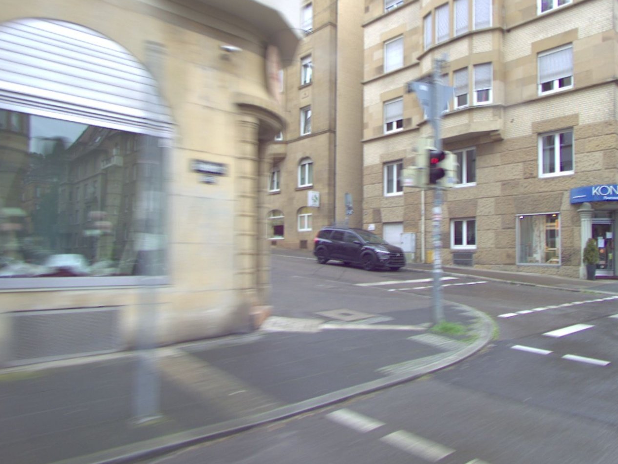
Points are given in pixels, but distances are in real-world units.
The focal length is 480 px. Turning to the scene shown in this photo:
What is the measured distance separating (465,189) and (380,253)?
6.18 m

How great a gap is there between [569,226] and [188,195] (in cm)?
1700

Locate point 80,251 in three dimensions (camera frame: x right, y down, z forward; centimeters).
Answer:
(-285, 24, 600)

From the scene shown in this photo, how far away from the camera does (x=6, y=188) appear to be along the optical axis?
5243 mm

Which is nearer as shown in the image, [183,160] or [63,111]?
[63,111]

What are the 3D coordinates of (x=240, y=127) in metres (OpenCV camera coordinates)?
(-0.99, -1.45, 7.01)

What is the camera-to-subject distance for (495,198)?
21178 millimetres

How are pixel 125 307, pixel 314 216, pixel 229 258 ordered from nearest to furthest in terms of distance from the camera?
1. pixel 125 307
2. pixel 229 258
3. pixel 314 216

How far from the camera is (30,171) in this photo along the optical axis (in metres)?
5.58

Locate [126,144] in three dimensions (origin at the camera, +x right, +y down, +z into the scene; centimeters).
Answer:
(-241, -112, 641)

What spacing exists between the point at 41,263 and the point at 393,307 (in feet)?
20.6

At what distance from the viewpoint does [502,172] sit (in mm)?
20961

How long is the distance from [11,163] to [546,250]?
19.3 metres

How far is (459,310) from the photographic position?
9486mm

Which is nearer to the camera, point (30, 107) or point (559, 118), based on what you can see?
point (30, 107)

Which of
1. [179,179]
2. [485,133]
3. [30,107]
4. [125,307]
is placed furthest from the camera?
[485,133]

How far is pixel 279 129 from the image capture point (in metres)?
7.84

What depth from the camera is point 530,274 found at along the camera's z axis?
1846cm

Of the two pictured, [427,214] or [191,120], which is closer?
[191,120]

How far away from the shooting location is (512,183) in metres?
20.6

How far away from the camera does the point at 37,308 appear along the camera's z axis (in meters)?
5.21

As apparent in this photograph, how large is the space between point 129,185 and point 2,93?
178cm

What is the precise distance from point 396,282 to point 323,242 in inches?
250
